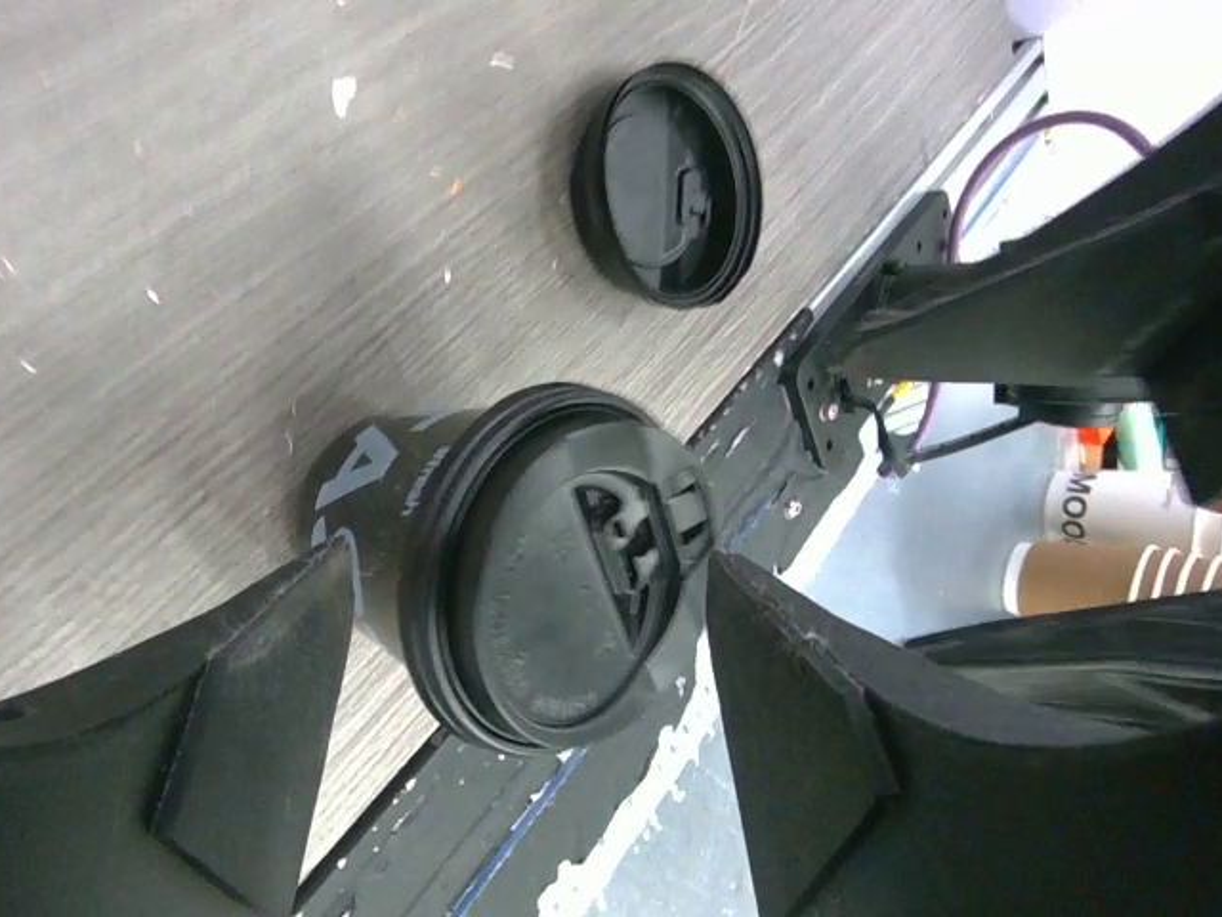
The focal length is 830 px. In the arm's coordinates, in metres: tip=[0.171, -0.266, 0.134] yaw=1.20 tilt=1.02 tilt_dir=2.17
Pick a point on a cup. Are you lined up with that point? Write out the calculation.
Cup: at (520, 514)
Spot straight below the gripper: (439, 542)
Error right in the image ≈ 0.014 m
Error up in the image ≈ 0.005 m
Image right, in the arm's axes = (cos(yaw), sin(yaw)) = (cos(1.20), sin(1.20)) = (0.362, 0.932)
Image up, in the arm's axes = (-sin(yaw), cos(yaw)) = (-0.932, 0.362)
Move = error right * image right + error up * image up = 0.014 * (0.362, 0.932) + 0.005 * (-0.932, 0.362) = (0.000, 0.015) m
New position = tip + move = (0.171, -0.266) + (0.000, 0.015) = (0.171, -0.251) m
Length of the move = sqrt(0.000^2 + 0.015^2) = 0.015 m
Lined up (within 0.02 m)? 0.015 < 0.02, so yes
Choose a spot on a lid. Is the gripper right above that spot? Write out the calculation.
Lid: at (667, 163)
Spot straight below the gripper: (439, 542)
Error right in the image ≈ 0.165 m
Error up in the image ≈ 0.120 m
Image right, in the arm's axes = (cos(yaw), sin(yaw)) = (cos(1.20), sin(1.20)) = (0.362, 0.932)
Image up, in the arm's axes = (-sin(yaw), cos(yaw)) = (-0.932, 0.362)
Move = error right * image right + error up * image up = 0.165 * (0.362, 0.932) + 0.120 * (-0.932, 0.362) = (-0.052, 0.197) m
New position = tip + move = (0.171, -0.266) + (-0.052, 0.197) = (0.119, -0.069) m
Length of the move = sqrt((-0.052)^2 + 0.197^2) = 0.204 m
Lined up (within 0.02 m)? 0.204 >= 0.02, so no
